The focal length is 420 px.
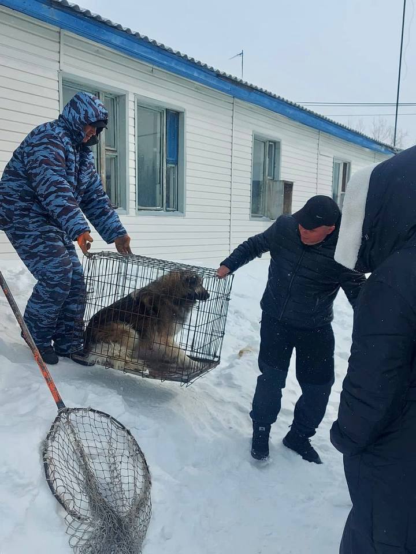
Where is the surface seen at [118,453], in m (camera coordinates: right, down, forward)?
(-0.52, 1.03, 2.48)

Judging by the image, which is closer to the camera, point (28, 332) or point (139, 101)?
point (28, 332)

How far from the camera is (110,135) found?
274 inches

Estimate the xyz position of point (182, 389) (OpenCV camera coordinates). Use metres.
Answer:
(-0.22, 0.96, 3.62)

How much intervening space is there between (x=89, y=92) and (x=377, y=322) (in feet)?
20.9

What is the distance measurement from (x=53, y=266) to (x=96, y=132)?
105cm

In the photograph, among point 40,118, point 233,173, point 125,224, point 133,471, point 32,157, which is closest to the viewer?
point 133,471

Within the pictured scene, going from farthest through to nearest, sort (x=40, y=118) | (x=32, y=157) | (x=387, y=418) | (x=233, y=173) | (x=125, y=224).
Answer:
(x=233, y=173)
(x=125, y=224)
(x=40, y=118)
(x=32, y=157)
(x=387, y=418)

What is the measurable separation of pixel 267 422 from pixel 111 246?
4.58m

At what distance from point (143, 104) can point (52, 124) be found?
15.2 ft

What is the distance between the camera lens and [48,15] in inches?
204

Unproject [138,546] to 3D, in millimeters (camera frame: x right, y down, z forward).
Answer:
(-336, 1310, 2061)

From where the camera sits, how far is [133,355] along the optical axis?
3205mm

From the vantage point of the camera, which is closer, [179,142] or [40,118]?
[40,118]

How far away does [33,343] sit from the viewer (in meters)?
2.67

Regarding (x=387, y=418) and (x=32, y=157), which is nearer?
(x=387, y=418)

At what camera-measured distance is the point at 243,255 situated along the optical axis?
10.4 ft

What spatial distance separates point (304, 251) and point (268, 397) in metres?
1.05

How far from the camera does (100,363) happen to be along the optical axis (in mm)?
3203

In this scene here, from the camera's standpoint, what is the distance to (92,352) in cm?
324

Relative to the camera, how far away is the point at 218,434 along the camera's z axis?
313 centimetres

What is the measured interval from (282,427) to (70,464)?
71.1 inches

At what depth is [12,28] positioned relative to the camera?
5273mm
